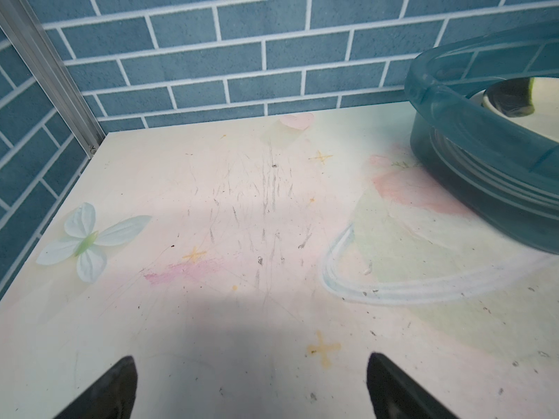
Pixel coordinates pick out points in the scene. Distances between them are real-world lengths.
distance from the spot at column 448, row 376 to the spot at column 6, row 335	337 millimeters
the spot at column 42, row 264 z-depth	208 millimeters
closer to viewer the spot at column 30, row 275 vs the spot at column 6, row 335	the spot at column 6, row 335
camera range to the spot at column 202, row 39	339 millimeters
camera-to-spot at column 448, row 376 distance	160 millimeters
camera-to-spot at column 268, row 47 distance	357 millimeters
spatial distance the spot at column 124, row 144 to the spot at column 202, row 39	186 millimeters
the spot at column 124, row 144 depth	347 millimeters
